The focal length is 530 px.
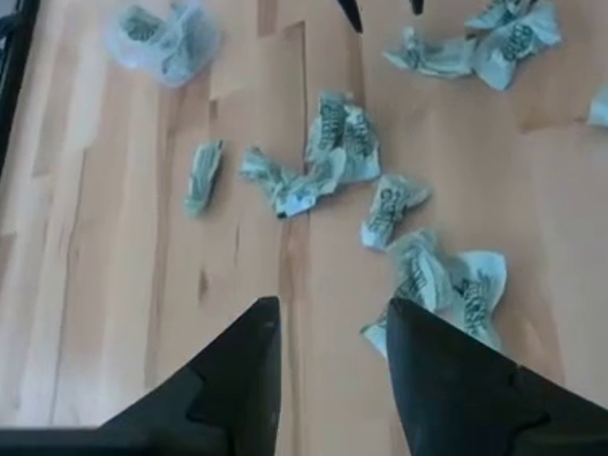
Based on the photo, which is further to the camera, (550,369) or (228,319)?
(228,319)

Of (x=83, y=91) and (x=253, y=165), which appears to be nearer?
(x=253, y=165)

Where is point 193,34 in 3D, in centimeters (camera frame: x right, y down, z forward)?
(-9.3, -16.1, 43.3)

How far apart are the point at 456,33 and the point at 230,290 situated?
0.221 m

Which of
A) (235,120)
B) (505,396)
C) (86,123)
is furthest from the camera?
(86,123)

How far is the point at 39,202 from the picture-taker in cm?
48.6

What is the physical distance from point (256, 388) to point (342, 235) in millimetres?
256

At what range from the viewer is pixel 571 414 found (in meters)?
0.062

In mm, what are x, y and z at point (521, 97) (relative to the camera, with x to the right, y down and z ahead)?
(123, -74, 300)

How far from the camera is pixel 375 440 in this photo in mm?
275

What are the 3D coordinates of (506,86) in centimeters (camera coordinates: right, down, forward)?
(11.6, -8.2, 30.4)

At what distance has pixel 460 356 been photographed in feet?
0.258

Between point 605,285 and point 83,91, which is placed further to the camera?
point 83,91

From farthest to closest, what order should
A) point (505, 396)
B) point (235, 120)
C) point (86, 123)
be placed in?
point (86, 123), point (235, 120), point (505, 396)

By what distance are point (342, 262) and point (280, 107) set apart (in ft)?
0.434

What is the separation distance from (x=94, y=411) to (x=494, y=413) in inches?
14.62

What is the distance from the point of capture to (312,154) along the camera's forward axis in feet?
1.133

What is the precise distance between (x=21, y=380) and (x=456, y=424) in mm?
439

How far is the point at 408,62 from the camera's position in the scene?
1.098ft

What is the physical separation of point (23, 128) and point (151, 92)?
7.20 inches

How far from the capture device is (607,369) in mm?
239

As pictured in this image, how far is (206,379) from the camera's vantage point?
0.229ft

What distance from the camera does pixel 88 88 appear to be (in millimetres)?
510
